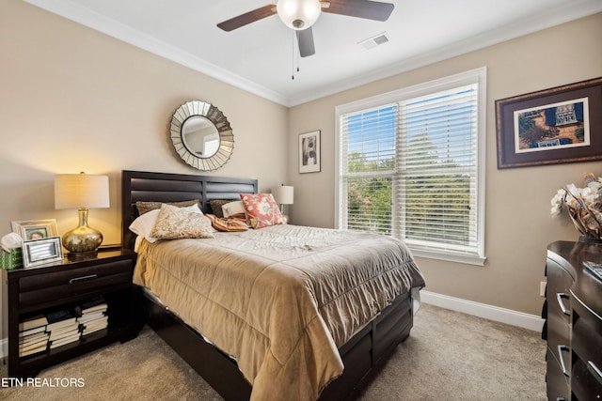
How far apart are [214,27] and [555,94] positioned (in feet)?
10.4

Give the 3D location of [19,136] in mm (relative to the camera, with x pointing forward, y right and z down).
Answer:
(1997, -2222, -505)

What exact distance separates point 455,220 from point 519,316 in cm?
102

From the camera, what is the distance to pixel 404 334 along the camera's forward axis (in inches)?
82.9

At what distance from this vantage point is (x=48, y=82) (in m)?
2.12

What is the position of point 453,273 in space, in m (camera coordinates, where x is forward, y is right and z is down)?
(2.76, 1.67, 0.80)

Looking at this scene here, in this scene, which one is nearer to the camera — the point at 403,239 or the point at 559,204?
the point at 559,204

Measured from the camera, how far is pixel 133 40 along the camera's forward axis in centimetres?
257

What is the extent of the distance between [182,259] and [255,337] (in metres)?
0.89

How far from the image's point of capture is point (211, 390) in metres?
1.58

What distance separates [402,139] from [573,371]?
2.66m

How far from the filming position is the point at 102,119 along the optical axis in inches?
95.1

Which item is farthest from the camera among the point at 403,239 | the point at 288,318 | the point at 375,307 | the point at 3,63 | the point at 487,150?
the point at 403,239

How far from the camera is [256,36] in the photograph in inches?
101

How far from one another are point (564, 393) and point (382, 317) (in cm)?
88

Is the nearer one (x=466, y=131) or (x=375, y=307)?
(x=375, y=307)

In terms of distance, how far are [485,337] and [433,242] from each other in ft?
3.32

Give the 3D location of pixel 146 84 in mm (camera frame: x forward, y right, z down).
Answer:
(2705, -1653, -1236)

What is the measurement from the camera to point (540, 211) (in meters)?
2.29

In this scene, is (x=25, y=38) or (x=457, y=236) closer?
(x=25, y=38)

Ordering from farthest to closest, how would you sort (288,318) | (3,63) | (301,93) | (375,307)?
1. (301,93)
2. (3,63)
3. (375,307)
4. (288,318)

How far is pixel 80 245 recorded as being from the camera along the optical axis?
80.7 inches

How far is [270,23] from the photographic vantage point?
2383 millimetres
